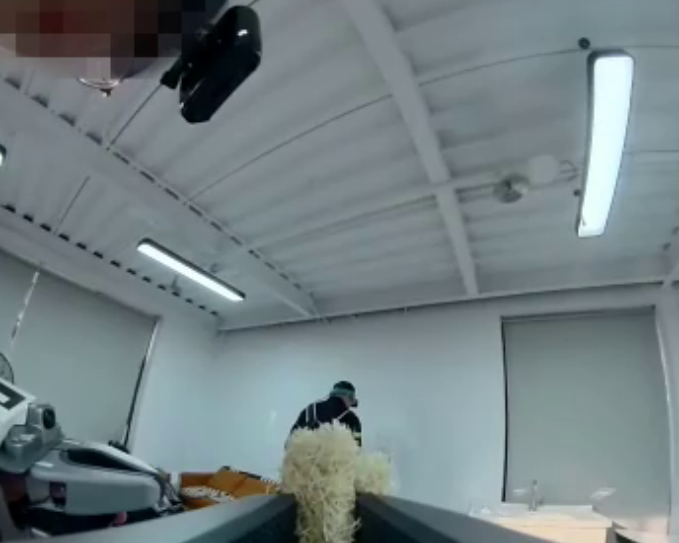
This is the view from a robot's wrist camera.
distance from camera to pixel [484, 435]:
2.181m
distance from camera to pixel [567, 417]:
1.997m
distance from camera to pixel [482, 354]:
2.573m
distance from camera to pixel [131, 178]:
1.951m
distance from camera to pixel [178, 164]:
1.952m
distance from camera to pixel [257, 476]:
2.826m
